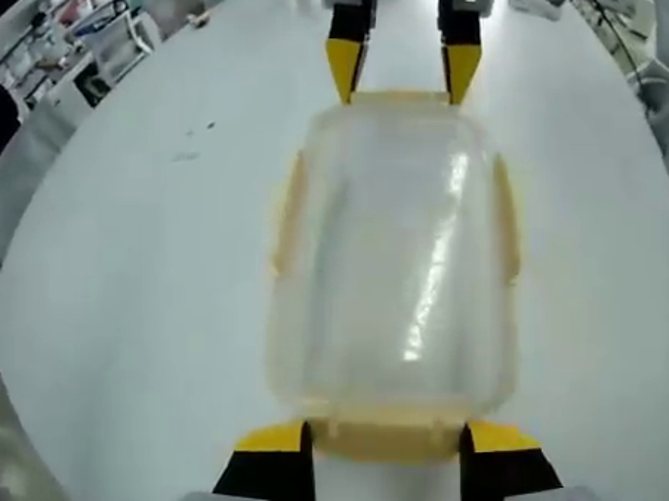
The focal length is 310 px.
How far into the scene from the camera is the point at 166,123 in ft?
1.34

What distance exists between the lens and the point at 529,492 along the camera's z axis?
0.156 ft

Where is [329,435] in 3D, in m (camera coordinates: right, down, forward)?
(-0.004, 0.072, 0.109)

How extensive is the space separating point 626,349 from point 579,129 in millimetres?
253

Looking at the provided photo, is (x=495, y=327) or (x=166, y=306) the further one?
(x=166, y=306)

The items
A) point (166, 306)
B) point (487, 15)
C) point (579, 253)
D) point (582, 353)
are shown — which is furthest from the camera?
point (487, 15)

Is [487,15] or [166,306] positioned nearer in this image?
[166,306]

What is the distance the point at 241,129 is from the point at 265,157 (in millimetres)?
72

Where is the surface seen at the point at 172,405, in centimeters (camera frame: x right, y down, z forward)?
(-13.8, 12.0, 21.0)

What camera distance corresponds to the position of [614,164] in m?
0.23

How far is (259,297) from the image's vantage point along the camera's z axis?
23.7 centimetres

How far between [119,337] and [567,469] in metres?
0.40

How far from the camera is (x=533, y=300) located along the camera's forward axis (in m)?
0.19

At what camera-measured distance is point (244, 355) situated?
0.22 metres

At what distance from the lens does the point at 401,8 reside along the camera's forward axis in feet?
1.58

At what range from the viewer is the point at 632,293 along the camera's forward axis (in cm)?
17.1

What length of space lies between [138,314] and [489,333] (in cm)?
30.0
